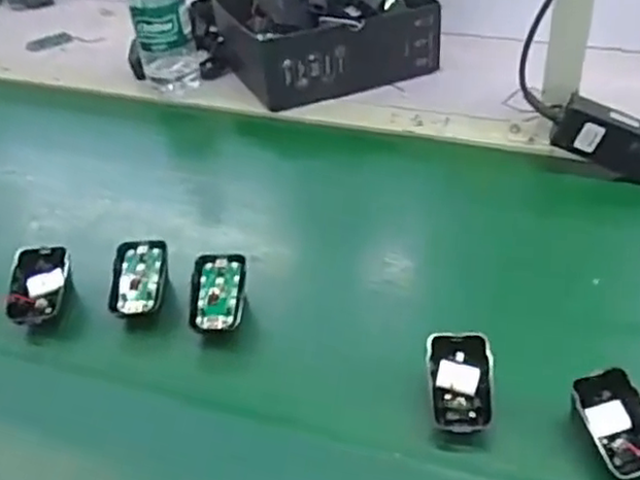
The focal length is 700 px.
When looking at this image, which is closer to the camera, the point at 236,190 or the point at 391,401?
the point at 391,401

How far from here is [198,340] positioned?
588 millimetres

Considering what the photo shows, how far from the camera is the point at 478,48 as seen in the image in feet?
3.034

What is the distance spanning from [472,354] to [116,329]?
294 millimetres

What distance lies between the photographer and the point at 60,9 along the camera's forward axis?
1.180 m

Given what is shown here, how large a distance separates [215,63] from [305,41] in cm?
17.5

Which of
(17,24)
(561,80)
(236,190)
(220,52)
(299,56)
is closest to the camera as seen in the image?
(561,80)

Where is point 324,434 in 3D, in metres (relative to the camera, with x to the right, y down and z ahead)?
(0.004, 0.166, 0.600)

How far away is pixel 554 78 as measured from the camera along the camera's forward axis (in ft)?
2.250

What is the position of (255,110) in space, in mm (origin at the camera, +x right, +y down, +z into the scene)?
(-79, -159, 861)

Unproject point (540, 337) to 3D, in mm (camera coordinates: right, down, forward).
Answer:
(246, 109, 764)

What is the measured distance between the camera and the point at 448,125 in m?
0.787

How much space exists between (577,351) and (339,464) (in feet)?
0.949

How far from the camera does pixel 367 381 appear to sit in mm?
615

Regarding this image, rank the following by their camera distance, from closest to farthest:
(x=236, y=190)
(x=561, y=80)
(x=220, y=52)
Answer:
(x=561, y=80) < (x=220, y=52) < (x=236, y=190)

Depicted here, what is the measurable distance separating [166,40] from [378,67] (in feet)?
0.845

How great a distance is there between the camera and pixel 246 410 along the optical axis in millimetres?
593

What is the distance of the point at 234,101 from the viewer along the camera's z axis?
885 millimetres

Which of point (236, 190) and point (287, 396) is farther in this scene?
point (236, 190)

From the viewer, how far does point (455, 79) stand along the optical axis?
87.5 cm

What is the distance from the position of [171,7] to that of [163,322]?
0.427 metres

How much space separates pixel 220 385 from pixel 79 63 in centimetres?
63.8
